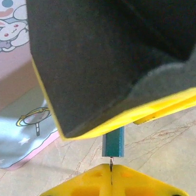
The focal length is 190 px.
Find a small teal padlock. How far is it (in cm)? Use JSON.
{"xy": [113, 143], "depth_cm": 9.3}
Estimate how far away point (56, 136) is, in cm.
13.9
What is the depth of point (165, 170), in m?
0.12
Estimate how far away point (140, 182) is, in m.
0.07
